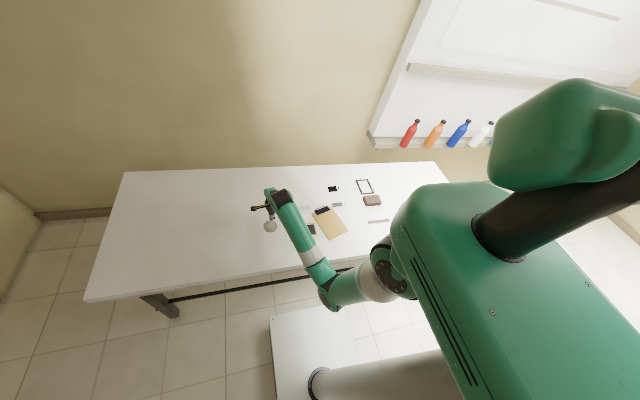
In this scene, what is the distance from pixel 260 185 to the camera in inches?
52.48

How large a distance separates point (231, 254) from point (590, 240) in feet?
13.021

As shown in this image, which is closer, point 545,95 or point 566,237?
point 545,95

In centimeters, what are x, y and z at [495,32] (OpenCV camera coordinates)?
(96.4, -92.0, 127.7)

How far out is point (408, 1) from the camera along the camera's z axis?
117.0 centimetres

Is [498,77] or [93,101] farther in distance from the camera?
[498,77]

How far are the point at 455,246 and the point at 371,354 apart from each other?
1.674 metres

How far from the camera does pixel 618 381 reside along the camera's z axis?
8.20 inches

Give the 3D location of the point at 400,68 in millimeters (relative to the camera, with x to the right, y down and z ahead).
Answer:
(463, -757, 1339)

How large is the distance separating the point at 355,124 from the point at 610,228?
3756 mm

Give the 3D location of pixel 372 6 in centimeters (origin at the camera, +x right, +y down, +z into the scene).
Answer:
(26.0, -95.7, 115.1)

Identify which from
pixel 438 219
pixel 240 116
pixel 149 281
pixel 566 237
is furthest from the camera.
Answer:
pixel 566 237

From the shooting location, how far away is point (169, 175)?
4.122ft

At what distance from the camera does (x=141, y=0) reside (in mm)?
944

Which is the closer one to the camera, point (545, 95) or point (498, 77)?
point (545, 95)

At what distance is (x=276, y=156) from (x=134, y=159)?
0.915 metres

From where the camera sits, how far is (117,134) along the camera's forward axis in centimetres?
135.5

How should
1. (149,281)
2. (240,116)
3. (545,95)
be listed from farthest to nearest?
1. (240,116)
2. (149,281)
3. (545,95)

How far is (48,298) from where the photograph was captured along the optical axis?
4.736 feet

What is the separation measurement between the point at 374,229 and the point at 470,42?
116.5 centimetres

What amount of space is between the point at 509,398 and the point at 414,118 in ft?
5.604

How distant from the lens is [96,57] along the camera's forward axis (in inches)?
41.50

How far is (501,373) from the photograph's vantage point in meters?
0.200
